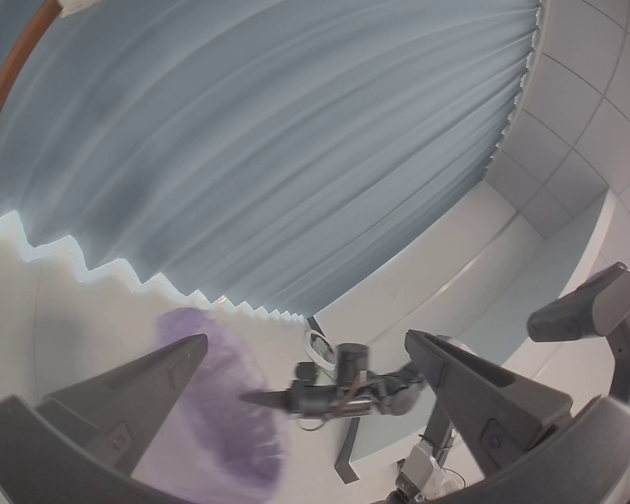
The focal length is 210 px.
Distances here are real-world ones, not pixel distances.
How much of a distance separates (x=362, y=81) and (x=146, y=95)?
0.582 m

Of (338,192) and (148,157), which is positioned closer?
(148,157)

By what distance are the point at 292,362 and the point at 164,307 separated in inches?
38.08

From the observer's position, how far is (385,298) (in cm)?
210.8

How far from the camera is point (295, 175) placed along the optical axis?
0.677 m

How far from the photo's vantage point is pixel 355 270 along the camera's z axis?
1.795 meters

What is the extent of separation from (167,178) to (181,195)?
151 millimetres

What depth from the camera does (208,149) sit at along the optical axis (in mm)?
415

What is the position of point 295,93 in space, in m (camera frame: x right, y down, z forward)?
(-0.042, -0.367, 0.415)

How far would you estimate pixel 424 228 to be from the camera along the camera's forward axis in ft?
6.639

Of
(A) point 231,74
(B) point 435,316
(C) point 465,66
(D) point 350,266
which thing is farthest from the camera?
(B) point 435,316

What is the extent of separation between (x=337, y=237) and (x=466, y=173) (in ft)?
4.622

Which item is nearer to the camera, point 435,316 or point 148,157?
point 148,157

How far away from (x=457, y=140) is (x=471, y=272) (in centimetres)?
143.4

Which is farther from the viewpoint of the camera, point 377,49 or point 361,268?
point 361,268

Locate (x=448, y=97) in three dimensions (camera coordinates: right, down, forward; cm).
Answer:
(60.3, -66.1, 70.9)

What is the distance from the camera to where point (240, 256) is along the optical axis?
2.752 ft

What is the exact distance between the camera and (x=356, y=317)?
214.3 centimetres

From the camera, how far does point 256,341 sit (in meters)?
1.187

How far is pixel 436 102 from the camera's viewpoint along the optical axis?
0.698 metres

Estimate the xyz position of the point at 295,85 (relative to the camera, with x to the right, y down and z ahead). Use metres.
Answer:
(-0.041, -0.385, 0.406)

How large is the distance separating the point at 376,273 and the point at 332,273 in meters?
0.815

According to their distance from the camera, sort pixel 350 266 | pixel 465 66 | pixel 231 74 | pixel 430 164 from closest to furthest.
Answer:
1. pixel 231 74
2. pixel 465 66
3. pixel 430 164
4. pixel 350 266
